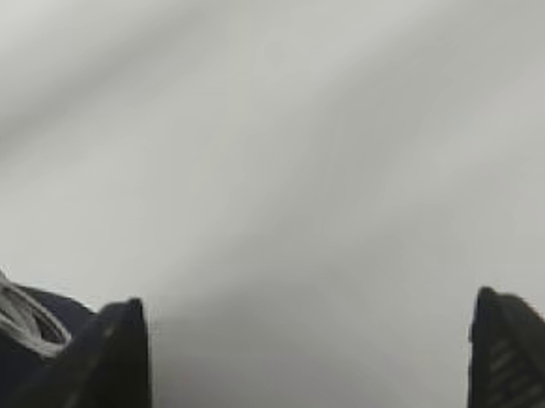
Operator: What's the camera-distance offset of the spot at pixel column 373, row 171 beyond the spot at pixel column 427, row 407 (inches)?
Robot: by 3.4 inches
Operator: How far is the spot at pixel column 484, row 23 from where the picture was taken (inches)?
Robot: That's 15.7 inches.
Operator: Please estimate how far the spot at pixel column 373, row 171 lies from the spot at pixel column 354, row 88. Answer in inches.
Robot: 2.2 inches or so.
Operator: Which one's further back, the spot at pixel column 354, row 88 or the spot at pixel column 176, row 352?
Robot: The spot at pixel column 354, row 88, by depth.
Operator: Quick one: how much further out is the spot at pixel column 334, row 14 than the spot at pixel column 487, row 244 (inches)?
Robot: 5.5 inches farther.
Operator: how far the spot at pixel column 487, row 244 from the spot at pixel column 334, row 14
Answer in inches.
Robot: Straight line: 7.2 inches.
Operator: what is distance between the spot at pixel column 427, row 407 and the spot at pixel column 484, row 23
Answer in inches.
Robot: Around 7.4 inches.
